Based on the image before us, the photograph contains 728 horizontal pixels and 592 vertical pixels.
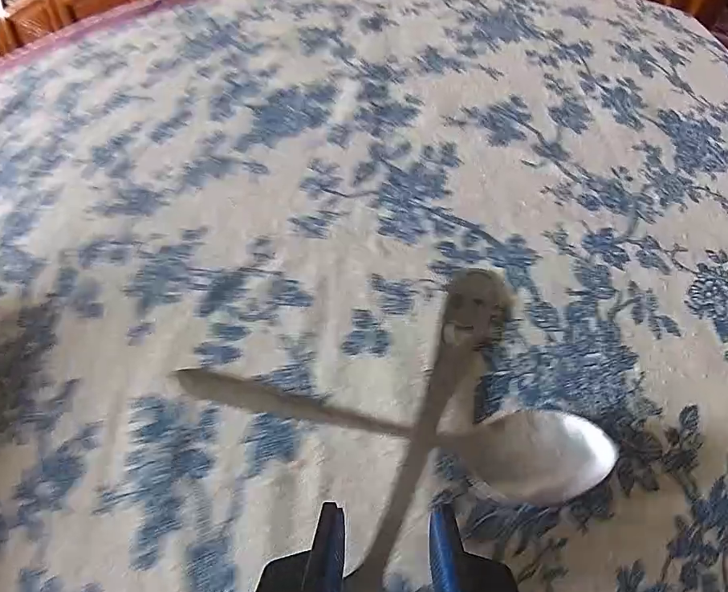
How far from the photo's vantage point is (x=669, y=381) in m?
0.14

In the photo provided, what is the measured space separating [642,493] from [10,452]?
23.1 centimetres

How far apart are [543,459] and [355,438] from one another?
0.06m

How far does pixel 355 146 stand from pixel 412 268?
85mm

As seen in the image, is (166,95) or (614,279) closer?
(614,279)

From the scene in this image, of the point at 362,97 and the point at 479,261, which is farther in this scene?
the point at 362,97

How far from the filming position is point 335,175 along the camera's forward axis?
221 millimetres

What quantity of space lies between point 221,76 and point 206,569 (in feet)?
0.99

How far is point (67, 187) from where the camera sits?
258 millimetres

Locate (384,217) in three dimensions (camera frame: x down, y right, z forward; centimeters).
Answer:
(-3.2, 0.8, 20.1)

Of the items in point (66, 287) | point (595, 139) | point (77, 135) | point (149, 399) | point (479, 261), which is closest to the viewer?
point (149, 399)

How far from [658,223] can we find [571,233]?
4.6cm

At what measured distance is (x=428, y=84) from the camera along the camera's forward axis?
0.27m

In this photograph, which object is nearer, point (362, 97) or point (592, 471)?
point (592, 471)

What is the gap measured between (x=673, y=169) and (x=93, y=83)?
434 mm

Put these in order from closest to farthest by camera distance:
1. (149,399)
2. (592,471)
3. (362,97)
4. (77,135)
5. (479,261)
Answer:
(592,471) < (149,399) < (479,261) < (362,97) < (77,135)

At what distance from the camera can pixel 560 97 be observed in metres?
0.26

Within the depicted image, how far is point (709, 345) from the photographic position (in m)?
0.15

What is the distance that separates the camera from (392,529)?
4.97 inches

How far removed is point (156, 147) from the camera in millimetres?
264

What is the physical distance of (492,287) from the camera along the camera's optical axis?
0.572 ft

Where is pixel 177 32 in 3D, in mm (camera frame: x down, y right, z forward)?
(-257, -173, 397)

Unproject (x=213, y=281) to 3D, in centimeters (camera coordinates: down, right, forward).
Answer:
(-0.7, -5.9, 19.1)
